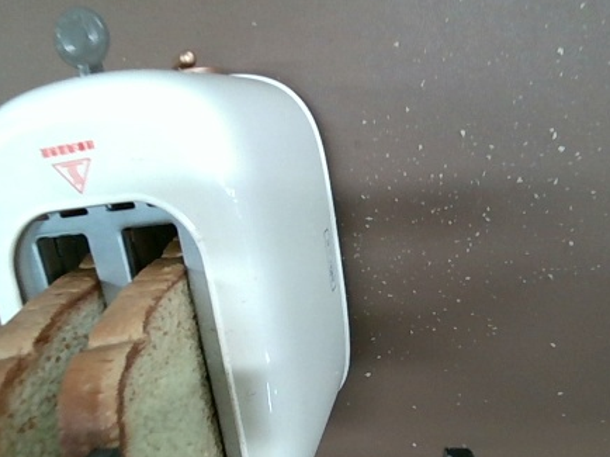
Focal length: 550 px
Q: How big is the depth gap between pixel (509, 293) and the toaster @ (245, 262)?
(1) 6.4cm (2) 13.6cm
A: (2)
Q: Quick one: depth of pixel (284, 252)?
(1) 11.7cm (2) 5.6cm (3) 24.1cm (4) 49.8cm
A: (3)
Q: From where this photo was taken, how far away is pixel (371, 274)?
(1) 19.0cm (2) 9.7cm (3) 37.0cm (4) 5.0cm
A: (3)
